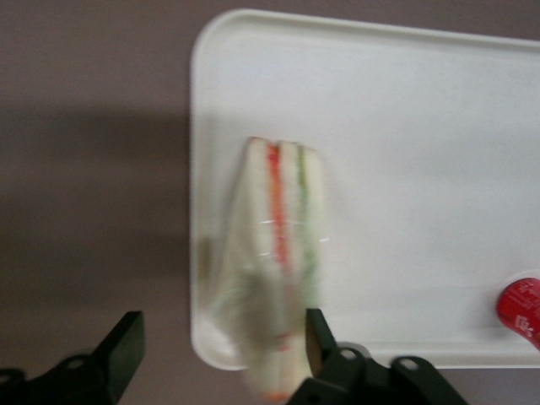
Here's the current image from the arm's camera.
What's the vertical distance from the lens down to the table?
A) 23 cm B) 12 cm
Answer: A
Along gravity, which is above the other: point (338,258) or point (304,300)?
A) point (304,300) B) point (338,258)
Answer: A
